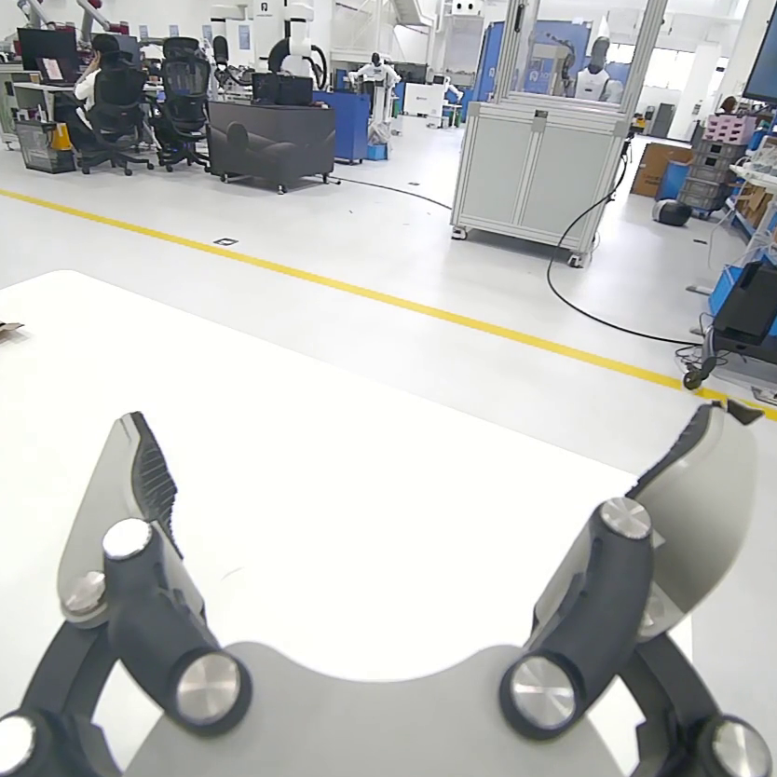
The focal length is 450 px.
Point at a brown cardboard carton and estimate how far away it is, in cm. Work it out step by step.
Pixel: (652, 165)
Edges: (653, 196), (670, 144)
Apparent size = √((670 - 653)² + (196 - 144)²) = 55 px
Physical size ≈ 58.9 cm
Distance = focal length · physical size / apparent size = 450 · 58.9 / 55 = 481.9 cm
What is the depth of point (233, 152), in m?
3.253
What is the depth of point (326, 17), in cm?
511.0
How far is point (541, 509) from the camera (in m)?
0.437
